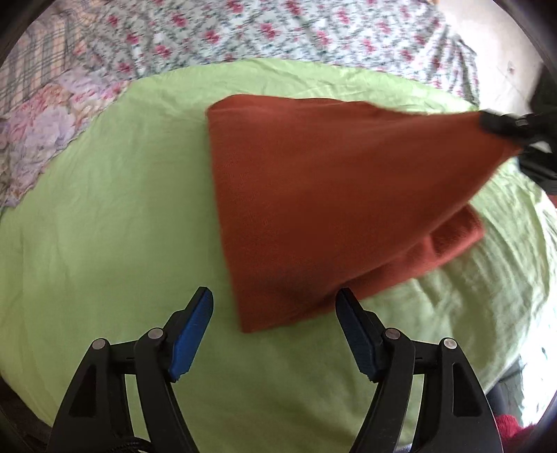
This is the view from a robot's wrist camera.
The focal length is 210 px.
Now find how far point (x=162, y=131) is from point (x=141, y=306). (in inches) approximately 11.3 inches
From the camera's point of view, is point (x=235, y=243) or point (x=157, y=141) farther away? point (x=157, y=141)
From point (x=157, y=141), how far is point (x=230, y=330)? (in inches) approximately 11.5 inches
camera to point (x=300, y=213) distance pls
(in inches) approximately 5.5 inches
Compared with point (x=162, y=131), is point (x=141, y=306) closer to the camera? yes
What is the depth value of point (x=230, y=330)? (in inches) approximately 4.9 inches
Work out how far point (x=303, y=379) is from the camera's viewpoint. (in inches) approximately 4.3 inches
